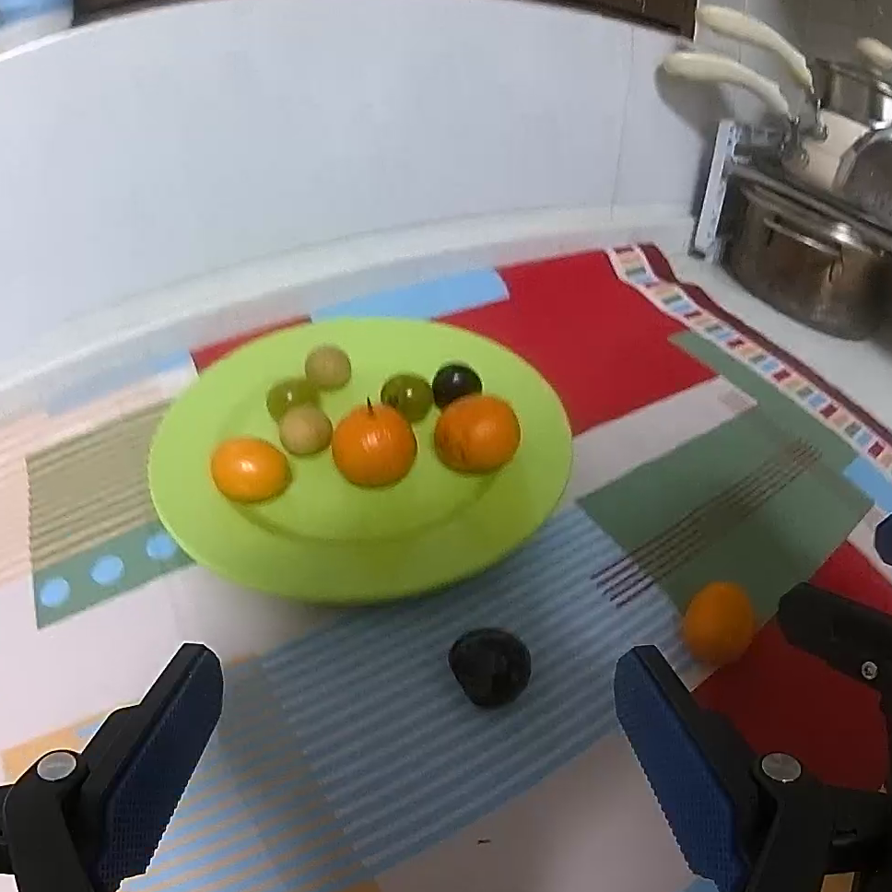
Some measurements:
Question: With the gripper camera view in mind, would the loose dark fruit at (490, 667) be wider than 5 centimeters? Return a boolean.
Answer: False

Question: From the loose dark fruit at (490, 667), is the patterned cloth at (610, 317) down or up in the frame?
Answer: Up.

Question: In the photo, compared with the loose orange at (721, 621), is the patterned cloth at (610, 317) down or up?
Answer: Up.

